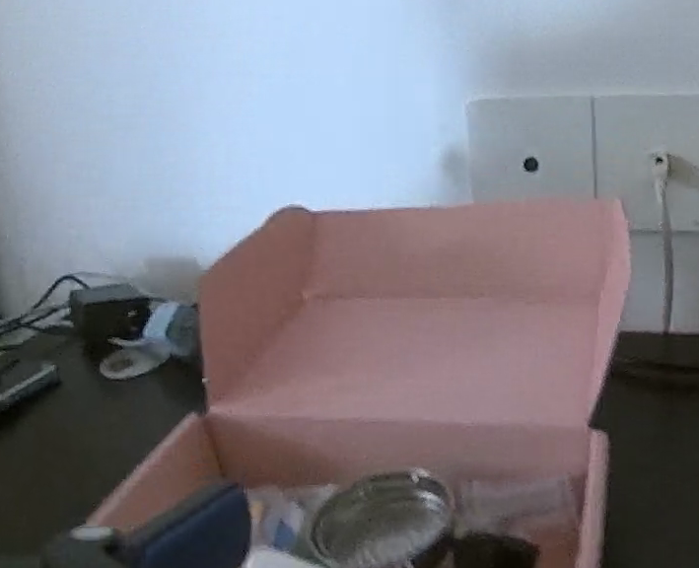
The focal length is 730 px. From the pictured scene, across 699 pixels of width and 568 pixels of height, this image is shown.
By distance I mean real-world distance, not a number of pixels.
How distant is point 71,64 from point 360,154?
0.991ft

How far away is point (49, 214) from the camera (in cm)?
68.6

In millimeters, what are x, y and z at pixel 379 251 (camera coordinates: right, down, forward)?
(16, -18, 402)

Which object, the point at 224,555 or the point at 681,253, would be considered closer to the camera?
the point at 224,555

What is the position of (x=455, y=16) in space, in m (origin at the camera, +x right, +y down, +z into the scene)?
(0.067, -0.181, 0.466)

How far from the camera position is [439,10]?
470 mm

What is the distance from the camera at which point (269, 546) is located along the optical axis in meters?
0.258

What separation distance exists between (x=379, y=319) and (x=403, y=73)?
0.209 metres

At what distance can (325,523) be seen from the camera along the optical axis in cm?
26.2

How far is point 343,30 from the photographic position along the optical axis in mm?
504

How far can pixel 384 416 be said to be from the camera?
0.943 ft

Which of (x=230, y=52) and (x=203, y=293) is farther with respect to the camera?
(x=230, y=52)

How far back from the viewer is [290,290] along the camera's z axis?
0.391m

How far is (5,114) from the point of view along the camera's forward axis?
0.675 metres

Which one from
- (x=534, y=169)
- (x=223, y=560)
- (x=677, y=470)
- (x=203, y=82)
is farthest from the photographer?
(x=203, y=82)

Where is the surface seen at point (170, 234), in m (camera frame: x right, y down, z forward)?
(-0.158, -0.044, 0.628)

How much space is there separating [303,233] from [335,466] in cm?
15.2

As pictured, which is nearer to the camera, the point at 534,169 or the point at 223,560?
the point at 223,560

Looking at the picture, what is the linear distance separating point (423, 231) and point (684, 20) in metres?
0.217

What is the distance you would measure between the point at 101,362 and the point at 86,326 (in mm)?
40

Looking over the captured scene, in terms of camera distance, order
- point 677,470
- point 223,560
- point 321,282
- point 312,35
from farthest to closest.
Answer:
1. point 312,35
2. point 321,282
3. point 677,470
4. point 223,560

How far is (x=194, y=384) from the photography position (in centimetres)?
48.4

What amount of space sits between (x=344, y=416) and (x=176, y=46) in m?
0.394
